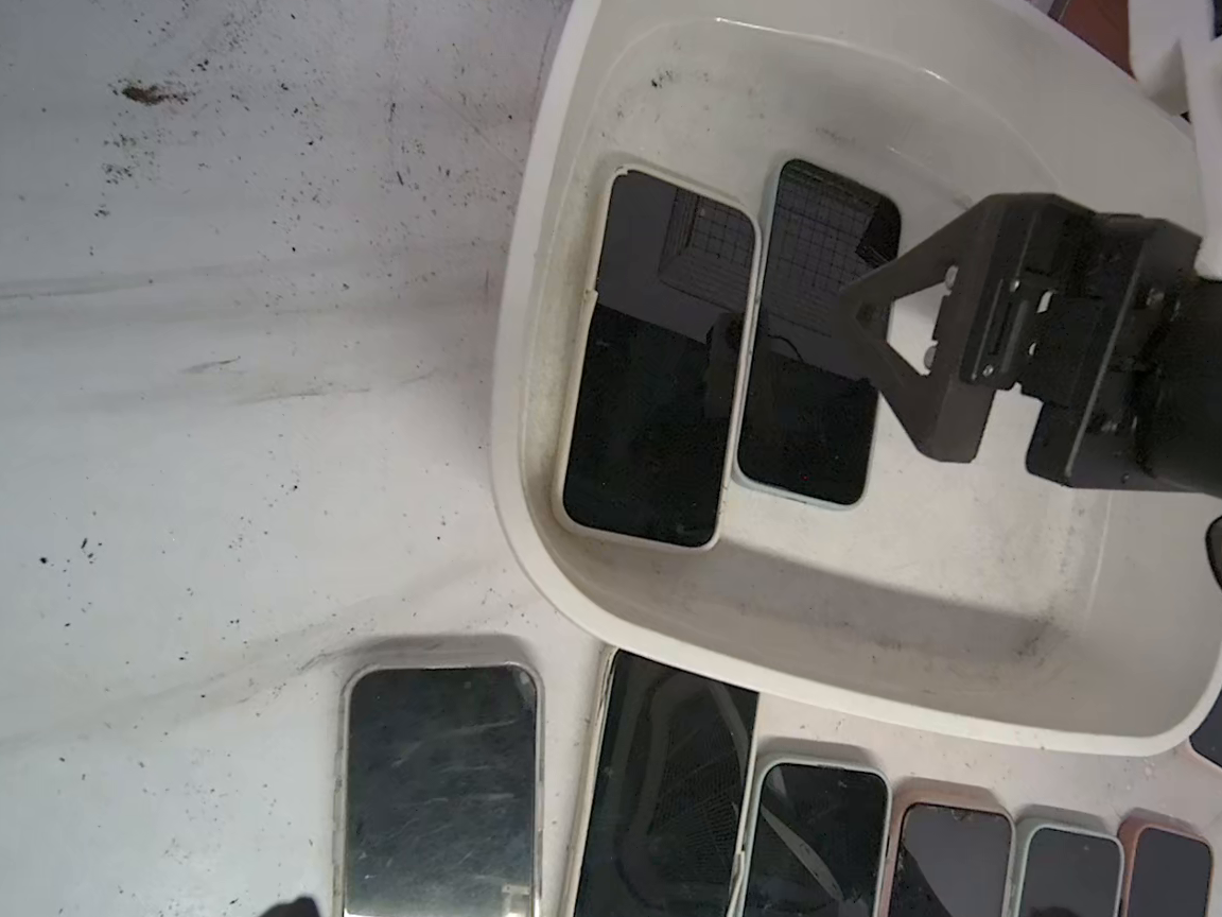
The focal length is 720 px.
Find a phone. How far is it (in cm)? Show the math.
Pixel: (656, 858)
Endpoints: (585, 835), (735, 857)
Size in pixels = sqrt((735 - 585)^2 + (857 - 835)^2) = 152 px
Real size ≈ 6.8 cm
Depth = focal length * real size / size in pixels = 720 * 6.8 / 152 = 32.2 cm
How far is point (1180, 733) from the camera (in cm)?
31.7
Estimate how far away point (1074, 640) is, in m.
0.396
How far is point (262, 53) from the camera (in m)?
0.271
